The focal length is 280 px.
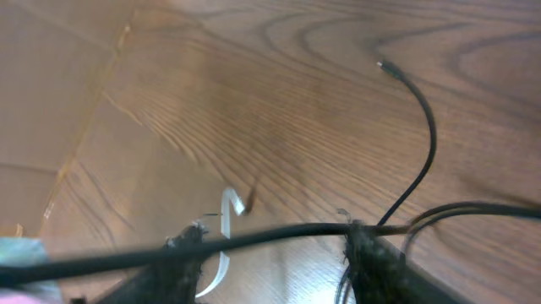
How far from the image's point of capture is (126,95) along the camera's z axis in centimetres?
68.6

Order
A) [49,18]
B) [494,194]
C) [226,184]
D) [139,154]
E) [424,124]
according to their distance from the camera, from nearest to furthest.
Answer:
[494,194]
[424,124]
[226,184]
[139,154]
[49,18]

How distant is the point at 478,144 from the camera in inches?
10.00

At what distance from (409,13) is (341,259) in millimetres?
295

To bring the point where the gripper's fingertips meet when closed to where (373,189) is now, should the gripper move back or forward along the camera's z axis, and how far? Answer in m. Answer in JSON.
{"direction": "forward", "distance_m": 0.204}

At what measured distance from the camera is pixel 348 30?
36.3 centimetres

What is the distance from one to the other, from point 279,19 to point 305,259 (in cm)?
36.2

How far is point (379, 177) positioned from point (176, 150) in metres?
0.36

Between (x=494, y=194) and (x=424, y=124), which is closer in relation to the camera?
(x=494, y=194)

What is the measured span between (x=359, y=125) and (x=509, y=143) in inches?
5.38

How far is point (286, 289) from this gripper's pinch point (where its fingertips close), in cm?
26.8

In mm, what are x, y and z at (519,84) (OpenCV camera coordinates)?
(229, -60, 248)

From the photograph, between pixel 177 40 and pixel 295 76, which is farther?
pixel 177 40

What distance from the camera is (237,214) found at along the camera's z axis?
15.60 inches

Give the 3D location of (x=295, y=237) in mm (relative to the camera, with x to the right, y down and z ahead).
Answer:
(33, 106, 333)

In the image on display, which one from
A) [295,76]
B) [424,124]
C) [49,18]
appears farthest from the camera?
[49,18]

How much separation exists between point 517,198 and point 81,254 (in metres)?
0.78

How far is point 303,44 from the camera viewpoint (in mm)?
402

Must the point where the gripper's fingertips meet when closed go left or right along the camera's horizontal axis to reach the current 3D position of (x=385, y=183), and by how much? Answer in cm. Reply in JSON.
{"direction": "right", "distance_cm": 12.6}

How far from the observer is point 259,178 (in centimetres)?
39.0

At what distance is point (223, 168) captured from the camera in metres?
0.43

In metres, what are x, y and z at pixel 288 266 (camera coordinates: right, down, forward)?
(0.025, 0.141, 0.333)

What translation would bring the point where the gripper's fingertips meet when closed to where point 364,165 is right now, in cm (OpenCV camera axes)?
(11.0, -1.7, 21.5)

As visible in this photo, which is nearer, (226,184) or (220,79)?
(226,184)

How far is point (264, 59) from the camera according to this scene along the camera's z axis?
0.44 metres

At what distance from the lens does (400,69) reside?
312 mm

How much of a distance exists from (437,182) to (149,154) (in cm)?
50.7
